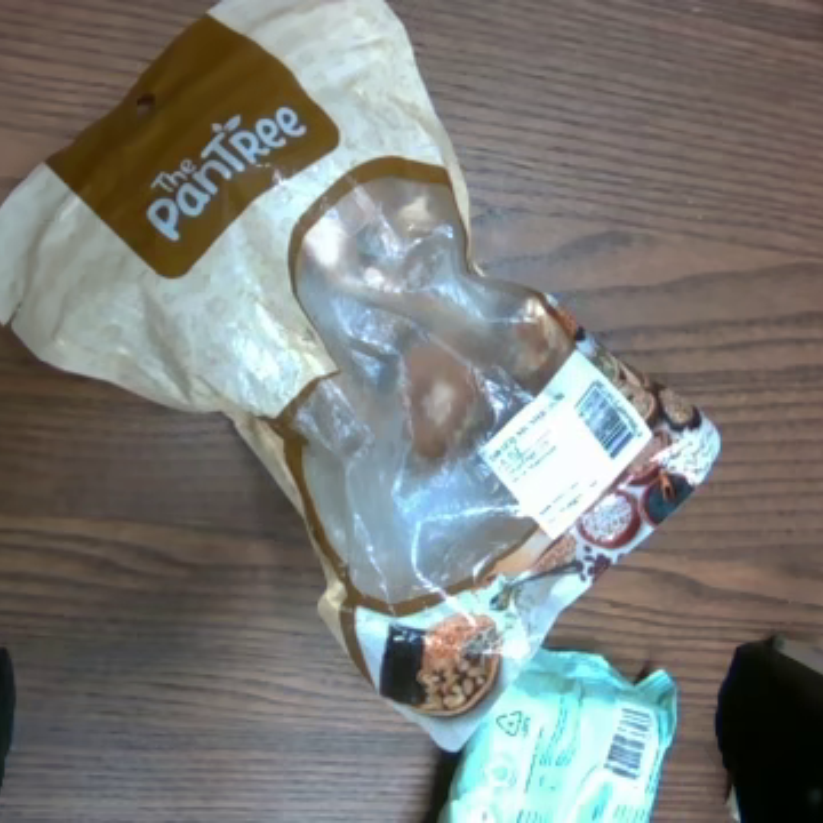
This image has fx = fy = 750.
The snack bag at 216,261 sideways from the fingers: how far? Round it. Tell me briefly.
Approximately 4 cm to the left.
What's the left-right separation from the fingertips to the mint-green pack? Round it. Tell me briefly.
Best guess: 7 cm to the right.
Could you work out how far sideways the hand needs to shift to line up with the barcode label at 634,730? Round it. Tell me briefly.
My estimate is 10 cm to the right.
how far do the fingers have to go forward to get to the barcode label at 634,730
Round it. Tell me briefly.
12 cm along the approach axis.
In the hand cam, gripper up or down to aim squarely at the barcode label at 634,730? Tell me briefly.
Down, in the image.
If the gripper moves 26 cm in the direction it points, is it still short of the mint-green pack, or not? (yes/no)
no
